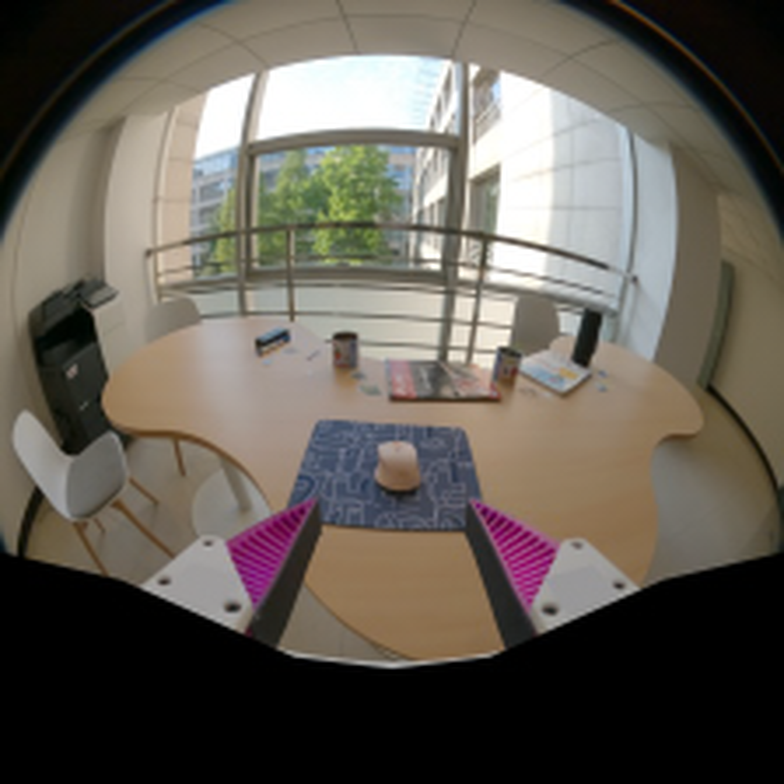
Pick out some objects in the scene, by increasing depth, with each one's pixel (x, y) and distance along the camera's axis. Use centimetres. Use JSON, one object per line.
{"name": "beige computer mouse", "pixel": [397, 463], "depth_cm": 46.5}
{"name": "blue patterned mouse pad", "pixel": [341, 453], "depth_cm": 53.6}
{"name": "magazine", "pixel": [407, 379], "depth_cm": 78.0}
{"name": "mug", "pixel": [505, 365], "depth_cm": 78.2}
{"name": "mug", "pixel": [344, 344], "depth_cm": 79.1}
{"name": "magazine", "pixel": [558, 372], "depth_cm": 87.2}
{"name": "white chair", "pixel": [176, 313], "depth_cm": 132.5}
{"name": "white chair", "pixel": [533, 323], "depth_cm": 165.2}

